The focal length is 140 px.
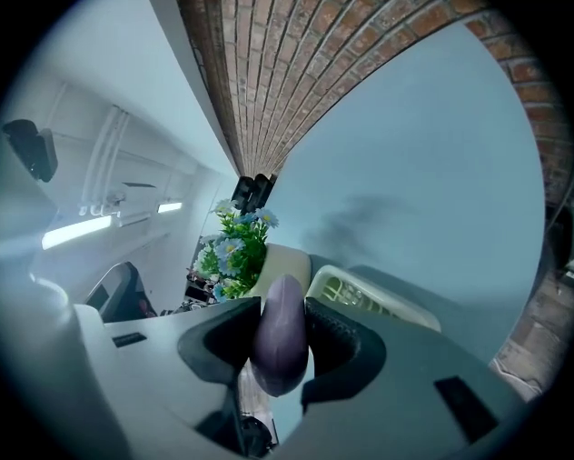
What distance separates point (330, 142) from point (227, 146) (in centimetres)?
159.4

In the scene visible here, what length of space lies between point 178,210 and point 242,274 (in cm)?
532.8

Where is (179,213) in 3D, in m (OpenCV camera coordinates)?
(-3.716, -0.587, 4.014)

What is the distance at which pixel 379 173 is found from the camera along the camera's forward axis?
15.6cm

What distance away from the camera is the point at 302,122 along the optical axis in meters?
0.66

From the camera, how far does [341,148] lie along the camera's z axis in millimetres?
277

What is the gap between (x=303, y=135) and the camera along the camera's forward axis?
2.590 ft

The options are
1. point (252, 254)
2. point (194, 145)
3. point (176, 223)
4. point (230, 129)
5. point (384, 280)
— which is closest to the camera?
point (384, 280)

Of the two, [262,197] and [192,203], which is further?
[192,203]

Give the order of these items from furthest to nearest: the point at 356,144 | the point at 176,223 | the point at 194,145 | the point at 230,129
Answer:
the point at 176,223 → the point at 194,145 → the point at 230,129 → the point at 356,144

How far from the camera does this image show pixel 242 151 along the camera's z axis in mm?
1621

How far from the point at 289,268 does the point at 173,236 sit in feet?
18.53

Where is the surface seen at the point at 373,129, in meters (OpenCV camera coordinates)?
(0.155, -0.180, 0.190)

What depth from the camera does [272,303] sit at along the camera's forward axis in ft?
0.30

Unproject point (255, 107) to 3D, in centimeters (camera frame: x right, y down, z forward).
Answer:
(-18.8, -74.4, 66.3)

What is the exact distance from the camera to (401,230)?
108 millimetres

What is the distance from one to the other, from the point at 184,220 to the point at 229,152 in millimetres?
3822

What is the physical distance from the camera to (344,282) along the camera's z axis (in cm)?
12.0

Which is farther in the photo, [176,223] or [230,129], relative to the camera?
[176,223]

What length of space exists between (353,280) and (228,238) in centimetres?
15.3

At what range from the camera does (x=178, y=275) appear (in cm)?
425.0

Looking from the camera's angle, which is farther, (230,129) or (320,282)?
(230,129)

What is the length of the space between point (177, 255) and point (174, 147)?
376.2cm
